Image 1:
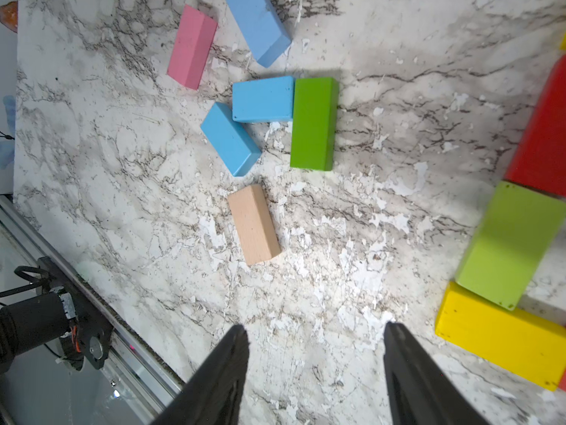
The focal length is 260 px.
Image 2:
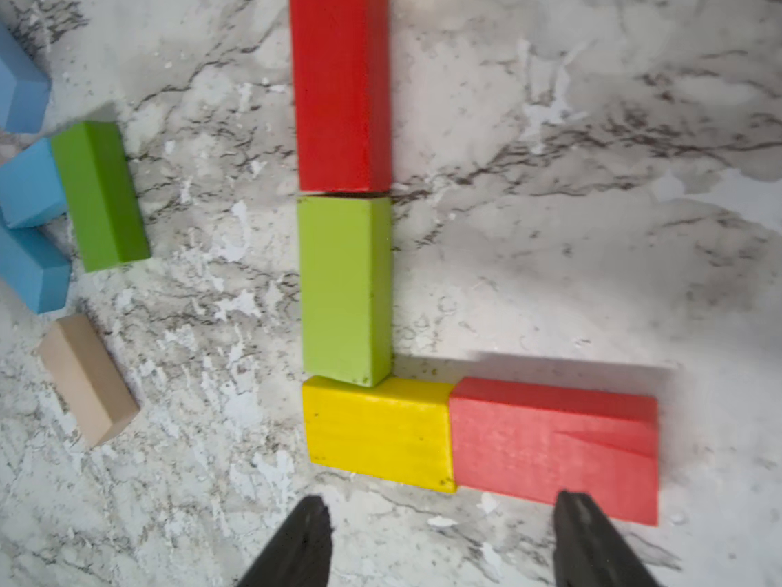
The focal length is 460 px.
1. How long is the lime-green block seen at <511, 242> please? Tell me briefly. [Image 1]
Around 6.0 cm, longest side.
